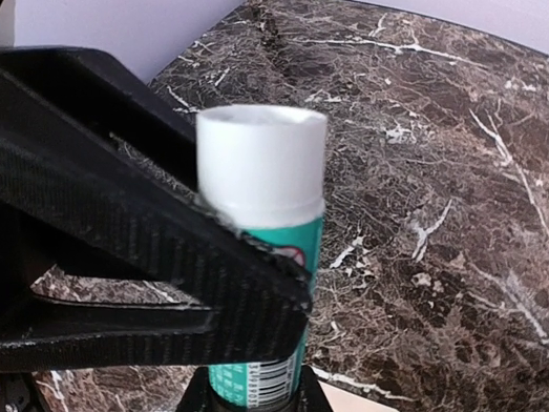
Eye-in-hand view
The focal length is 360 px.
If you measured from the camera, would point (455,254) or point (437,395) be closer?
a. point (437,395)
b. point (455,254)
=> a
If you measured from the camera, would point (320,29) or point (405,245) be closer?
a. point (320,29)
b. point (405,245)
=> b
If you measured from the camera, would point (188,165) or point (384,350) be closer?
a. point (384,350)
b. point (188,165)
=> b
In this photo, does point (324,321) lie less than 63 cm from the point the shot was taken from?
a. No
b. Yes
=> b
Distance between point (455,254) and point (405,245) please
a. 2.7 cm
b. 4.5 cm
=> b
